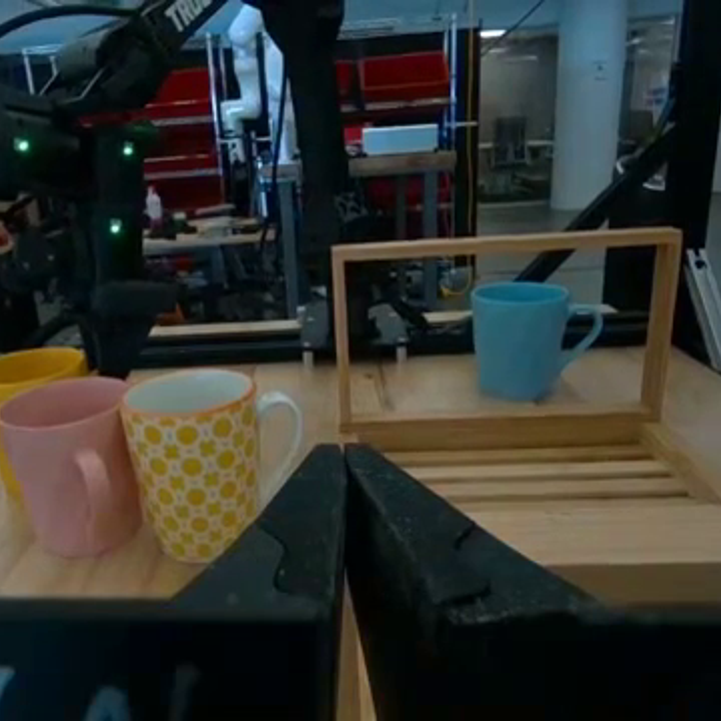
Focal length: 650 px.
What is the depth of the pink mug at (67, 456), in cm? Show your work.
Physical size ≈ 12.2 cm
Edges: (60, 380), (78, 556)
Apparent size = sqrt((78 - 60)^2 + (556 - 380)^2) = 177 px
Depth = focal length * physical size / apparent size = 650 * 12.2 / 177 = 44.8 cm
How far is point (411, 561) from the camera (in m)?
0.068
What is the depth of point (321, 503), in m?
0.081
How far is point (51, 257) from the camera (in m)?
0.479
